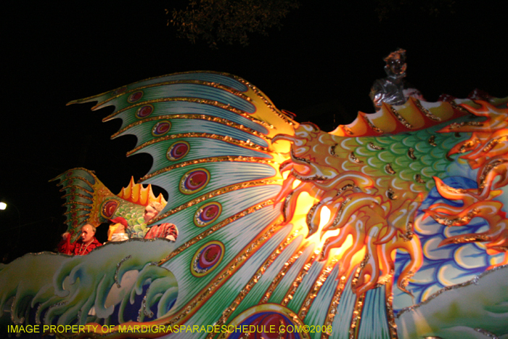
Width of the silver figure on top @ [393, 83] please. (in feet) About 1.7 feet
camera to the silver figure on top @ [393, 83] distance pls
(in feet) About 14.1 feet
